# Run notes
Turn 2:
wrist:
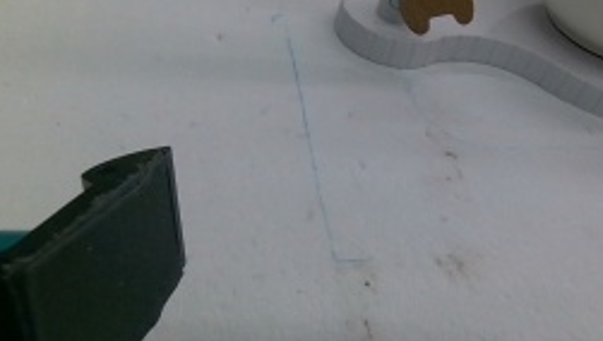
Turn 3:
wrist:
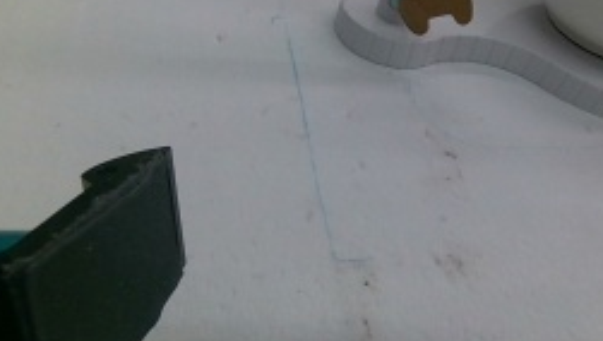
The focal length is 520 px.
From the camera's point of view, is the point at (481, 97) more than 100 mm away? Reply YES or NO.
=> YES
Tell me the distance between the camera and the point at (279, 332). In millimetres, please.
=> 161
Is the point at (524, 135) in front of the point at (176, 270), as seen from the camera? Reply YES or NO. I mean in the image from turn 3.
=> NO
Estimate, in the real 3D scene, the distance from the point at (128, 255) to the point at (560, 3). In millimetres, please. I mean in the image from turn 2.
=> 256
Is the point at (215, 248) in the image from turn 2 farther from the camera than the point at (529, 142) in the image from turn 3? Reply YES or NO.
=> NO
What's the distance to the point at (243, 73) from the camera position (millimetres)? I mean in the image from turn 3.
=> 239
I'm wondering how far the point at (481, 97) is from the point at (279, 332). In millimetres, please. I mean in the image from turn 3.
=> 156
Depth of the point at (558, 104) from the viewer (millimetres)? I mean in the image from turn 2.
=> 255
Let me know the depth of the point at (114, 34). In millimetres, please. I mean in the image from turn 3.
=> 245
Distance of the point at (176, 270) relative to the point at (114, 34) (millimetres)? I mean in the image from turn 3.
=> 184
